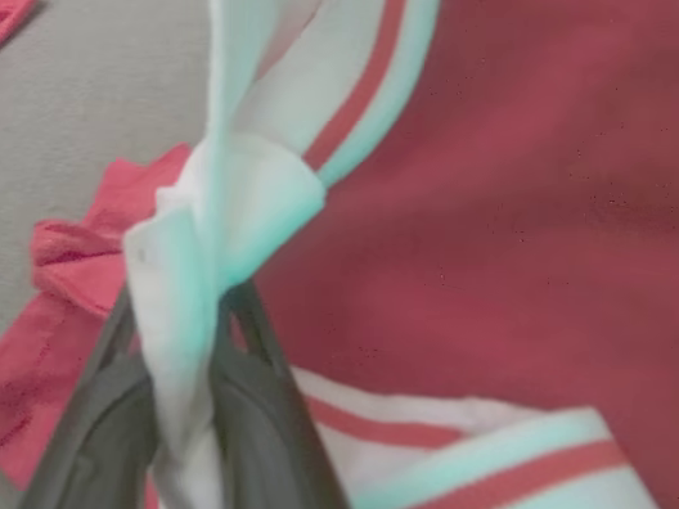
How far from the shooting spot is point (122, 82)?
1.049 ft

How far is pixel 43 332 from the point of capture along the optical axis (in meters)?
0.23

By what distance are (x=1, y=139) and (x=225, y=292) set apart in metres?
0.29

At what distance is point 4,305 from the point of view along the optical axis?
25.5cm

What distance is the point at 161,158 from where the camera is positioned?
25.9 cm

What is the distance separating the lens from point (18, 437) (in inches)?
8.47

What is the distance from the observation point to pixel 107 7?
0.38 m

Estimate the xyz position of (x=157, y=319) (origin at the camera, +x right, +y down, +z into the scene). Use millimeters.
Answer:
(-24, 9, 82)

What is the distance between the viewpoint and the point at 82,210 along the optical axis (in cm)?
27.3

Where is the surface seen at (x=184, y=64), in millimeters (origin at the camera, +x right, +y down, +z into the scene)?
(-78, -98, 316)

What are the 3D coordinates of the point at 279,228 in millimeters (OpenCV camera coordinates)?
(-9, -4, 99)

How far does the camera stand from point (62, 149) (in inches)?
11.83

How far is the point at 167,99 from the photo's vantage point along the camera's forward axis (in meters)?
0.30
